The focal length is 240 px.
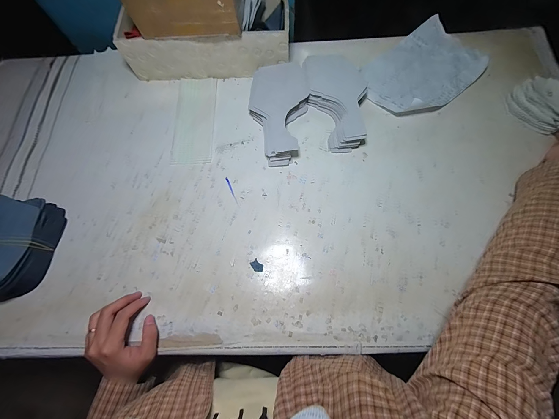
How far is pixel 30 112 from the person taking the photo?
1.676 ft

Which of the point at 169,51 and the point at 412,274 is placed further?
the point at 169,51

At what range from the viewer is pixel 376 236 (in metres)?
0.391

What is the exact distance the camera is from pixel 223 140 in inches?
18.44

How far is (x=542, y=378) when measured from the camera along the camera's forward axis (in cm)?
19.6

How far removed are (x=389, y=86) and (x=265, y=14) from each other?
0.952 ft

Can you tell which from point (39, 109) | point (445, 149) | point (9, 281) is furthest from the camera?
point (39, 109)

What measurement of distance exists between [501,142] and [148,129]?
2.204 ft

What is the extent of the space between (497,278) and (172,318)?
16.39 inches

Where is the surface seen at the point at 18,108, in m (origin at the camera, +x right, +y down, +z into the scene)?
(-0.550, -0.212, 0.513)

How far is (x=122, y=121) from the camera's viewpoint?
48.8cm

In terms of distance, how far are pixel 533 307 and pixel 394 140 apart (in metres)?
0.314

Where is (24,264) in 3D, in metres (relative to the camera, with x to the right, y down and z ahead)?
(-0.375, 0.081, 0.359)

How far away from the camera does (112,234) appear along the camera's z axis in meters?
0.412

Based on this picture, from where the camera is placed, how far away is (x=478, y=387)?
193 mm

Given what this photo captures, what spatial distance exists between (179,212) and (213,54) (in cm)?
31.4

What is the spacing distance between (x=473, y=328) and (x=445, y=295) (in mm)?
129

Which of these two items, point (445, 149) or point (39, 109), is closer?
point (445, 149)

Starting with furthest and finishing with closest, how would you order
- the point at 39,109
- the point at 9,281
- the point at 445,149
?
1. the point at 39,109
2. the point at 445,149
3. the point at 9,281

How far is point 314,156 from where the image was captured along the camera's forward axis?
0.444 meters

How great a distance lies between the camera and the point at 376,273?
1.217 feet

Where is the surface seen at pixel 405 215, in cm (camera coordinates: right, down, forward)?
(20.8, 0.9, 40.1)

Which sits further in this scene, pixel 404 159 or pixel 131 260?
pixel 404 159
